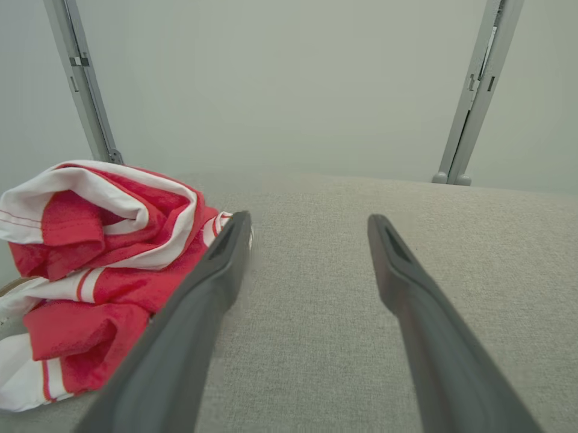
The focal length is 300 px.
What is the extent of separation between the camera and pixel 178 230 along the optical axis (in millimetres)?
218

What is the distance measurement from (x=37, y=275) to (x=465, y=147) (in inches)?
34.61

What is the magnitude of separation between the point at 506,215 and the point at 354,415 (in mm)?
343

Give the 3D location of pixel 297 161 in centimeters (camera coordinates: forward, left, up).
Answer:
(84.2, -2.5, 16.0)

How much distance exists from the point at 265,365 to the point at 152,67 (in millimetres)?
802

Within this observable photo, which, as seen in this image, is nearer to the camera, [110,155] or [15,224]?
[15,224]

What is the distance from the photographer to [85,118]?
28.48 inches

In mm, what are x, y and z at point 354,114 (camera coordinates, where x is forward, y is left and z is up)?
(749, -171, 266)

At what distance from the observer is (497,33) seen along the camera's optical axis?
1.997 feet

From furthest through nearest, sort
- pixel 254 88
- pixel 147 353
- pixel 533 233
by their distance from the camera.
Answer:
pixel 254 88 > pixel 533 233 > pixel 147 353

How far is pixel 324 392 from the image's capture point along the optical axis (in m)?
0.207

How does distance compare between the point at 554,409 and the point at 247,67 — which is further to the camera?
the point at 247,67

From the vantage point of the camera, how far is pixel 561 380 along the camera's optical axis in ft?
0.673

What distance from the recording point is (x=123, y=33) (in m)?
0.714

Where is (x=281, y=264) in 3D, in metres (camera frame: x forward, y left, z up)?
(0.302, 0.007, -0.049)

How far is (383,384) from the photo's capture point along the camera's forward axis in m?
0.209

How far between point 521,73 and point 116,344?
2.944ft

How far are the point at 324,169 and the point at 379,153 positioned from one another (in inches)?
6.18

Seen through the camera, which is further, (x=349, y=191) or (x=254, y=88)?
(x=254, y=88)

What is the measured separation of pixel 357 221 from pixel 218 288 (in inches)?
11.95

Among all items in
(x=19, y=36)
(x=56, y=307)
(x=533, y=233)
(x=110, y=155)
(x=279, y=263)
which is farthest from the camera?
(x=110, y=155)

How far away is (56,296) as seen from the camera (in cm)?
22.7

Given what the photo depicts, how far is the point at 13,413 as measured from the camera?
19.8 centimetres
